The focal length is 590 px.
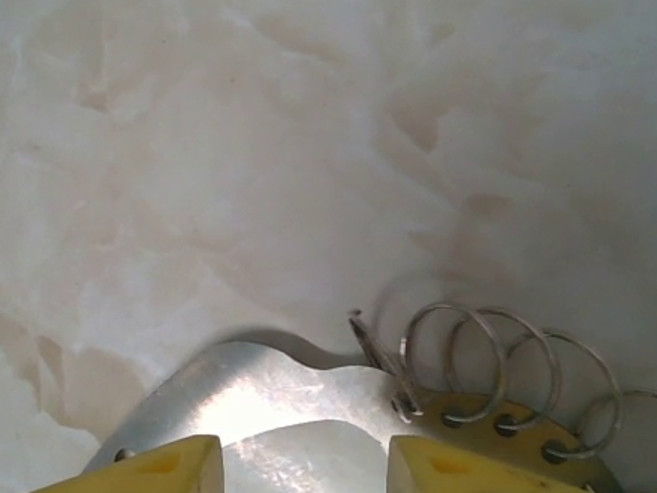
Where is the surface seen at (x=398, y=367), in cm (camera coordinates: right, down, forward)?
(1.4, 2.5, 12.2)

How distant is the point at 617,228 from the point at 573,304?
0.02 m

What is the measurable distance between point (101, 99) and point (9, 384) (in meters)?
0.09

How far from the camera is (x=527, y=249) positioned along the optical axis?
0.11 m

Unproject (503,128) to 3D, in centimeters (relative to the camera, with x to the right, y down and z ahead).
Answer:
(3.3, -2.3, 11.3)

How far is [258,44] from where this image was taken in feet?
0.44

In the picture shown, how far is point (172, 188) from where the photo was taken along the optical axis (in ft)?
0.47

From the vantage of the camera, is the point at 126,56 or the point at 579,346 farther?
the point at 126,56

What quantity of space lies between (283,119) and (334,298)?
0.04 meters

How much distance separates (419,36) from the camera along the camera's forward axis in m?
0.12

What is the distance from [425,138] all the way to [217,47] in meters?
0.06

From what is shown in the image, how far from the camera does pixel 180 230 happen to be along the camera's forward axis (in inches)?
5.60

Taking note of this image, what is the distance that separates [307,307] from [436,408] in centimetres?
3.4

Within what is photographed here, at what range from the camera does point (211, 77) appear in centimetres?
13.8

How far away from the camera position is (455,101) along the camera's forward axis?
116 mm

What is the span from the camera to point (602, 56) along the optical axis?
10.6cm

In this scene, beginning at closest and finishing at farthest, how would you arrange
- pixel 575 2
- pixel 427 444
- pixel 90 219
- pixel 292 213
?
pixel 427 444
pixel 575 2
pixel 292 213
pixel 90 219

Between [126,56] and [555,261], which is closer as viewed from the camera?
[555,261]

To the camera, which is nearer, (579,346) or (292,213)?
(579,346)

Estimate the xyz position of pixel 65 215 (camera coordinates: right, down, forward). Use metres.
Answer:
(-0.072, -0.009, 0.157)

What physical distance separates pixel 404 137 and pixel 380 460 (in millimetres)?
67

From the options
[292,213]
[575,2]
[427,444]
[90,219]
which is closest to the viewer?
[427,444]

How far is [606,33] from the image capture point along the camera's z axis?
4.17 inches
